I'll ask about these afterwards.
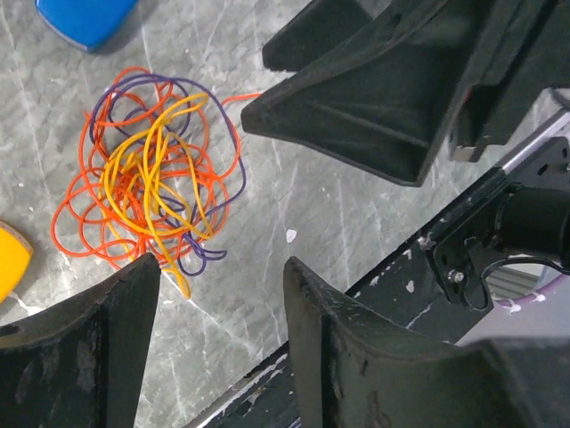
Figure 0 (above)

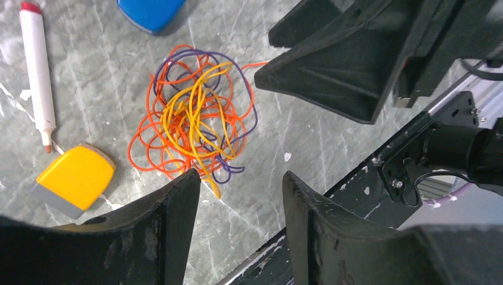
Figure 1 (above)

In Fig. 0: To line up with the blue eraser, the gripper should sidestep left.
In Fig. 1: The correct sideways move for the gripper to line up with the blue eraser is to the left.
